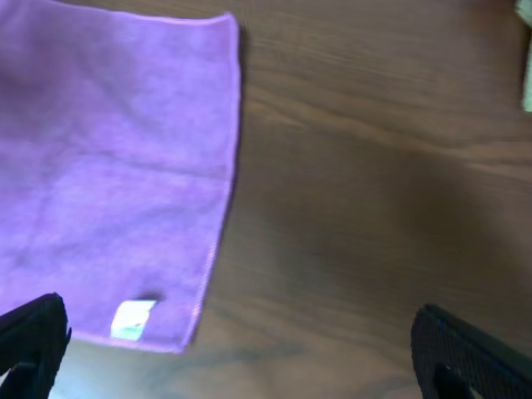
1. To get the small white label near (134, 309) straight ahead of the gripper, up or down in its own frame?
Down.
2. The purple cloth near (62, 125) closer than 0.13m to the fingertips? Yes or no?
No.
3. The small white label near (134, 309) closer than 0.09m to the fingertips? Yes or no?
No.
